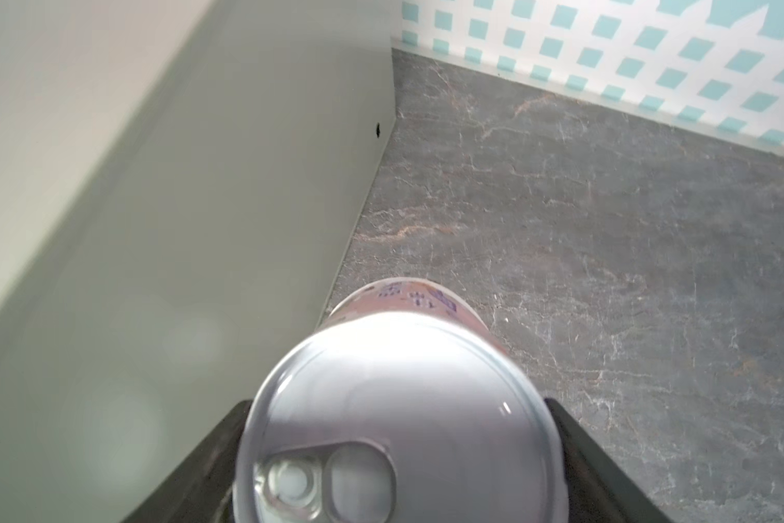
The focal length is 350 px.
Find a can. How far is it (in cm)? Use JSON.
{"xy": [401, 446], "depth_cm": 8.0}
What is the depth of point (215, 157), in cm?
18.8
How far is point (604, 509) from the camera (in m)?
0.07
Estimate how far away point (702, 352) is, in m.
0.42
